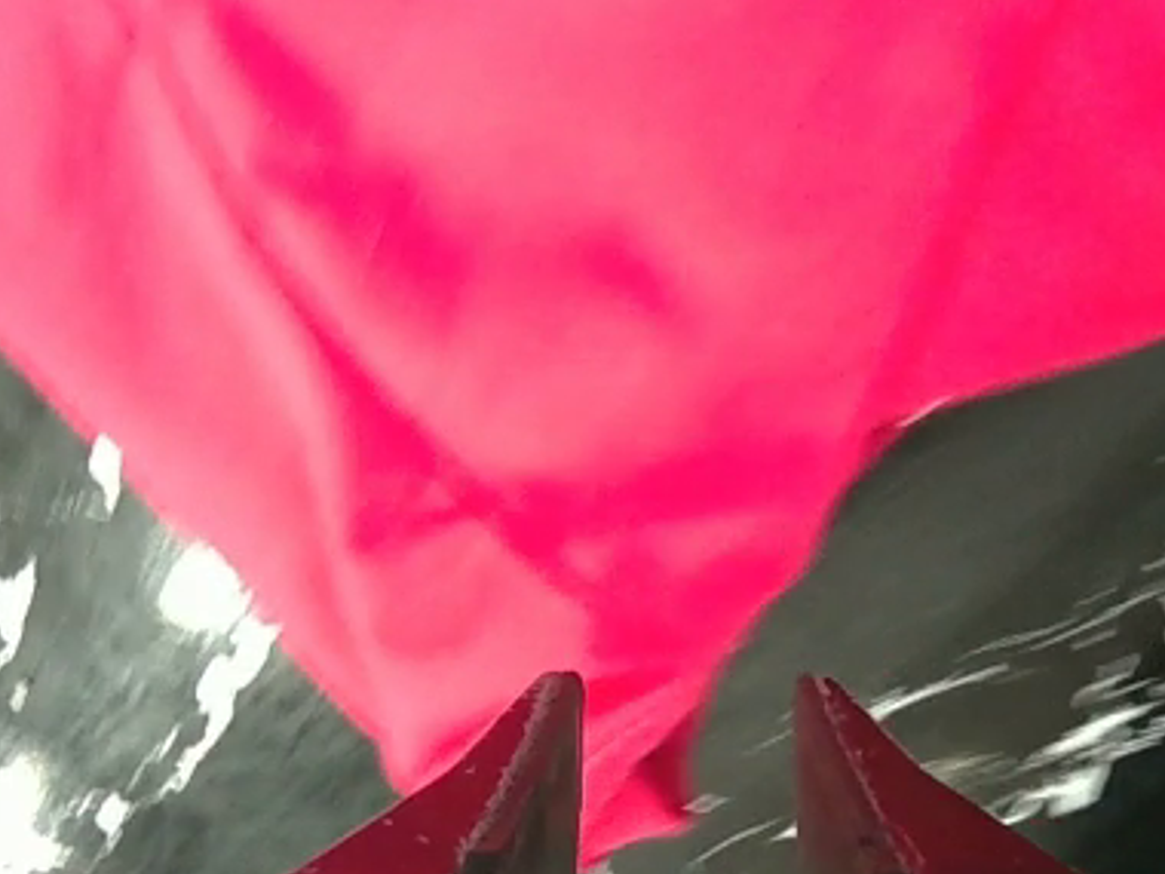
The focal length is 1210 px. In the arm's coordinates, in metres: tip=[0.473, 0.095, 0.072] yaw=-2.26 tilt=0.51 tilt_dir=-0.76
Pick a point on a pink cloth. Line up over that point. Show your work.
Pink cloth: at (498, 185)
Going straight down, the gripper lands at: (676, 560)
Offset right in the image ≈ -0.024 m
Offset up in the image ≈ 0.058 m
Image right, in the arm's axes = (cos(yaw), sin(yaw)) = (cos(-2.26), sin(-2.26)) = (-0.636, -0.772)
Image up, in the arm's axes = (-sin(yaw), cos(yaw)) = (0.772, -0.636)
Move = offset right · image right + offset up · image up = -0.024 · (-0.636, -0.772) + 0.058 · (0.772, -0.636) = (0.060, -0.018) m
Target = tip + move = (0.473, 0.095) + (0.060, -0.018) = (0.533, 0.077) m
Length of the move = √(0.060² + (-0.018)²) = 0.063 m
Lined up before moving (within 0.02 m)? 0.063 ≥ 0.02, so no
